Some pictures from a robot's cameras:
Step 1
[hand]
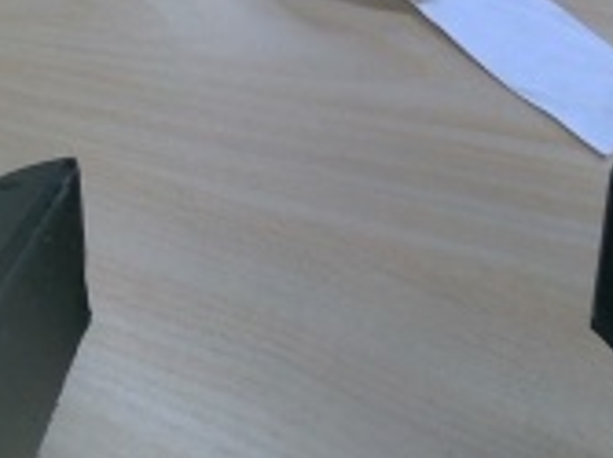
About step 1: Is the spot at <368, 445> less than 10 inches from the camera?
Yes.
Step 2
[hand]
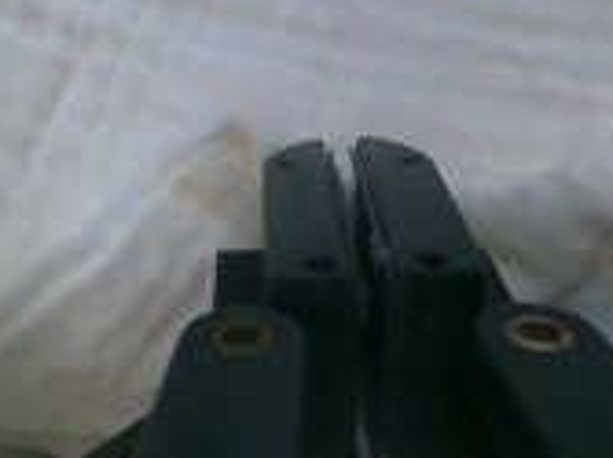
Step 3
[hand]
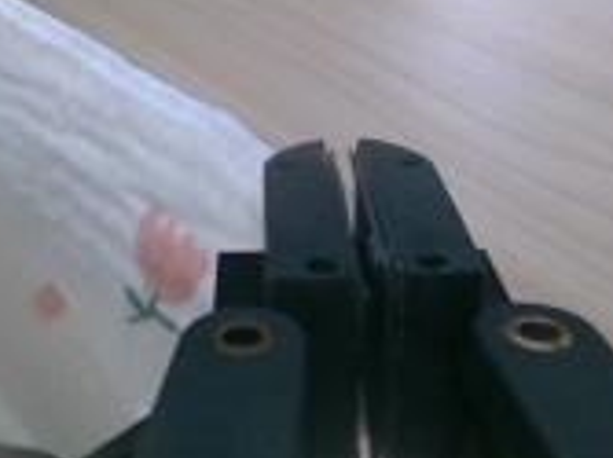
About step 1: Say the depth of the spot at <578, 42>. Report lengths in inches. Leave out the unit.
7.5
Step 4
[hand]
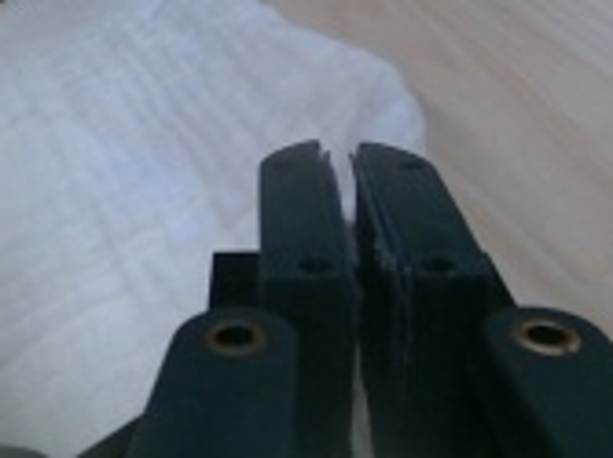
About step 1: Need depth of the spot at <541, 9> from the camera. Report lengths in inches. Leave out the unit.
7.8
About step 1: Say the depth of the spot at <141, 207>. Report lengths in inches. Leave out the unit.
6.9
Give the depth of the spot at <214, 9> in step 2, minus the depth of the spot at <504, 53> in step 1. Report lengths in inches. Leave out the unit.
-1.9
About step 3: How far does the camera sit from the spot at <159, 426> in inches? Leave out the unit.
2.3
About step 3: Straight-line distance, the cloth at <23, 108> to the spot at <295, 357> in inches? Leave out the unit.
5.0
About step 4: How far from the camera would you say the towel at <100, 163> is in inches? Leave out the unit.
9.8
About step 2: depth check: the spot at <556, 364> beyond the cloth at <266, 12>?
No.
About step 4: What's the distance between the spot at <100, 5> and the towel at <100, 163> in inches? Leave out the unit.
3.3
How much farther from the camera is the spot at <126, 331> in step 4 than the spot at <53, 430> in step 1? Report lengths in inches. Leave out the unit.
2.5
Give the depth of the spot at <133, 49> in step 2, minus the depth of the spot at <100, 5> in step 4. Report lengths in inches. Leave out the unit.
-6.2
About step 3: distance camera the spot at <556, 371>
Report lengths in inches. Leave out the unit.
2.6
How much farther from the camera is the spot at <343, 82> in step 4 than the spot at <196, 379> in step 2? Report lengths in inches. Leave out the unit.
7.2
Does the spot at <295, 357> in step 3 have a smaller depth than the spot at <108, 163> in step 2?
Yes.
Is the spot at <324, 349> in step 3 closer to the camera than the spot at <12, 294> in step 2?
Yes.
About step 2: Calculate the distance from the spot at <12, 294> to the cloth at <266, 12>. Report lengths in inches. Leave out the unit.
2.5
